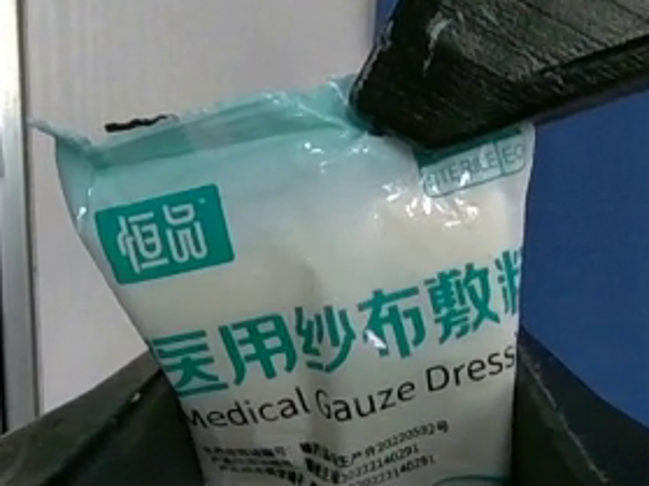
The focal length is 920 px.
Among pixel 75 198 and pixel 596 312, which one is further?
pixel 596 312

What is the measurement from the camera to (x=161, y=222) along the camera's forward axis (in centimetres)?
10.8

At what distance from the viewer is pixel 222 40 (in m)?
0.329

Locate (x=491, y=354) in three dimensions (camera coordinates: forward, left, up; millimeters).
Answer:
(112, -21, -14)

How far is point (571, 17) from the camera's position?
99 millimetres

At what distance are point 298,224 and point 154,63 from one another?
23.1 cm

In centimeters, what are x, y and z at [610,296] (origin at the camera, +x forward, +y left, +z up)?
(38.1, -12.1, -2.3)

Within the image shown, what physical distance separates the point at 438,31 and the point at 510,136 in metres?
0.015

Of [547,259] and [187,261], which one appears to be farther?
[547,259]

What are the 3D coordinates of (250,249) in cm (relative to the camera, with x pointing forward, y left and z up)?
(10.7, 0.9, -0.1)

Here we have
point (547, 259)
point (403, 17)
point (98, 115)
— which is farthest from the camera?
point (547, 259)

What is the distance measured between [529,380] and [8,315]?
0.237 meters

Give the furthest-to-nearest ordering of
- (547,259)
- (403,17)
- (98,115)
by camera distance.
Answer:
(547,259) → (98,115) → (403,17)

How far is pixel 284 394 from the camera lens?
11.3cm

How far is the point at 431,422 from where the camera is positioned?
0.115 meters

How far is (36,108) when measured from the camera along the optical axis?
1.019 ft

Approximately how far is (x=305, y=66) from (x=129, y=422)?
253 mm

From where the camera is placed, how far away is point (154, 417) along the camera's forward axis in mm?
107

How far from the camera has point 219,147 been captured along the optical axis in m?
0.107

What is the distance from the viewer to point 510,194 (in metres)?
0.108

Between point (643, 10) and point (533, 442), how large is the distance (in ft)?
0.162

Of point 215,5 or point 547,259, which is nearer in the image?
point 215,5

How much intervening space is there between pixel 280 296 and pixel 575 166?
11.38 inches
